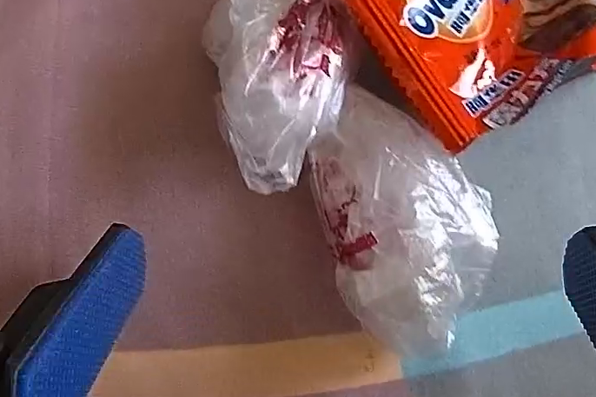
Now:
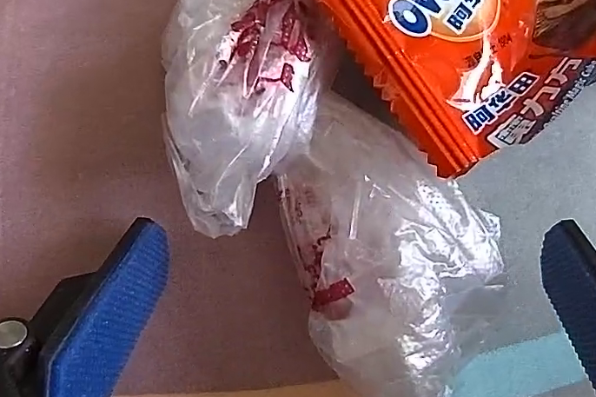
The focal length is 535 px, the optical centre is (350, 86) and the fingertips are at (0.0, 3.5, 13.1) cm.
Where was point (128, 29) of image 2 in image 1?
[167, 22]
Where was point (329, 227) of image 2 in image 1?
[352, 193]
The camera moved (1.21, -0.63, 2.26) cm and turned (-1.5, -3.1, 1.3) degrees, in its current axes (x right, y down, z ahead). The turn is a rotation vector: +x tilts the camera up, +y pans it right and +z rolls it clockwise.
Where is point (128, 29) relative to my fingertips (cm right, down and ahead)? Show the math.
In image 1: (167, 22)
Lens distortion: significant, but it mostly cancels in the depth
Without the rotation = (167, 22) rotated by (1.5, 3.1, -1.3) degrees = (197, 13)
Parallax in x = 197 - 128 = 69 px
Pixels from centre = 197 - 350 = -153 px
Depth = (focal length · move right - pixels from centre · move ahead) / parallax = (535 · 1.21 - (-153) · 2.26) / 69 = (647.35 - (-345.78)) / 69 = 993.13 / 69 = 14.4 cm
Right of the camera ≈ -6.4 cm
Down from the camera ≈ -1.7 cm
Offset = (right, down, depth) - fingertips = (-6.4, -1.7, 14.4) - (0.0, 3.5, 13.1) = (-6.4, -5.2, 1.3) cm
Would the fingertips close on that exact spot? no
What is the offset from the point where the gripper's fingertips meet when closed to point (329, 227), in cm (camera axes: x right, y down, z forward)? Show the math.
In image 1: (352, 193)
Lens distortion: small
Without the rotation = (352, 193) rotated by (1.5, 3.1, -1.3) degrees = (383, 178)
Parallax in x = 383 - 329 = 54 px
Pixels from centre = 383 - 350 = 33 px
Depth = (focal length · move right - pixels from centre · move ahead) / parallax = (535 · 1.21 - 33 · 2.26) / 54 = (647.35 - 74.58) / 54 = 572.77 / 54 = 10.6 cm
Right of the camera = (x - centre x) · depth / focal length = (329 - 350) · 10.6 / 535 = -0.4 cm
Down from the camera = (y - centre y) · depth / focal length = (227 - 86) · 10.6 / 535 = 2.8 cm
Offset = (right, down, depth) - fingertips = (-0.4, 2.8, 10.6) - (0.0, 3.5, 13.1) = (-0.4, -0.7, -2.5) cm
Would the fingertips close on that exact spot? maybe
